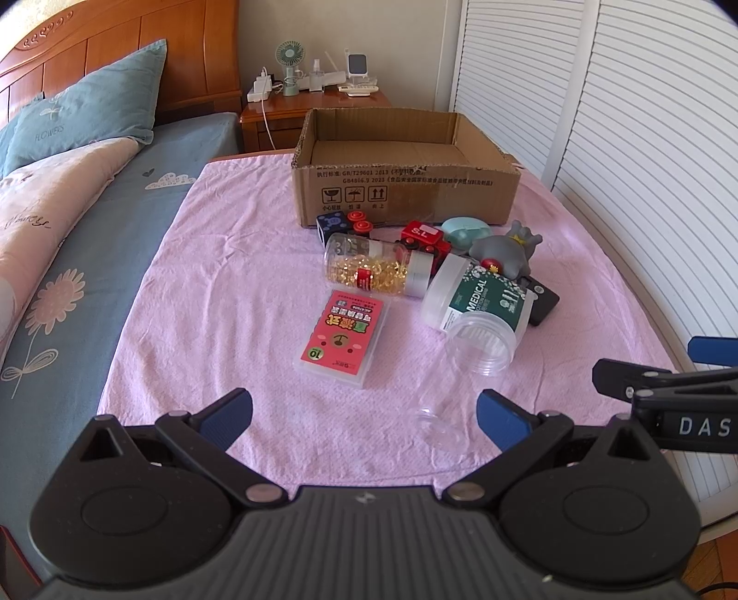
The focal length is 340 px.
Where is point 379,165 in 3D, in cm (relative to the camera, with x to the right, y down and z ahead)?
(1.5, -14.5, 32.3)

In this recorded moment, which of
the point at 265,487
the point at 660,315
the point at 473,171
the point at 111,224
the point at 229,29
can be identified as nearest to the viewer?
the point at 265,487

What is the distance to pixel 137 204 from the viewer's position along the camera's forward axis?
58.3 centimetres

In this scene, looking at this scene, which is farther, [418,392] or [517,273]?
[517,273]

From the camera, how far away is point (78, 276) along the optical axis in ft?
1.432

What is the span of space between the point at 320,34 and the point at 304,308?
1.259m

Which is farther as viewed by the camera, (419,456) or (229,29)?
(229,29)

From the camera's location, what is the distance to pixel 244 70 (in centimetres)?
102.1

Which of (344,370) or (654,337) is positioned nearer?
(344,370)

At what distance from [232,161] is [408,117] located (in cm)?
30.0

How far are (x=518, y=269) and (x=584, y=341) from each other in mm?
102

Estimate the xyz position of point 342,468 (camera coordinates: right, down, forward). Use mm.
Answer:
(-15, 103, 209)

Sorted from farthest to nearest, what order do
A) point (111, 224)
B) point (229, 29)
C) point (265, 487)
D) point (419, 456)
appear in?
point (229, 29) → point (111, 224) → point (419, 456) → point (265, 487)

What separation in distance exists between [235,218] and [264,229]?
2.16 inches

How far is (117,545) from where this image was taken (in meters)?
0.037

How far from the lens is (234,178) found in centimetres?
46.1

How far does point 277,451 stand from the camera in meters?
0.214

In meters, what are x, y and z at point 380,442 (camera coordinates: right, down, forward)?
(0.010, 0.090, 0.222)

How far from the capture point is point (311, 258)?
1.122 ft

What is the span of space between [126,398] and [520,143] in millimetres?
1062

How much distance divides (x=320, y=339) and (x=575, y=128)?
2.343 feet

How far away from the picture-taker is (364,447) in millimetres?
219

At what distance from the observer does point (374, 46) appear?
1.065 meters
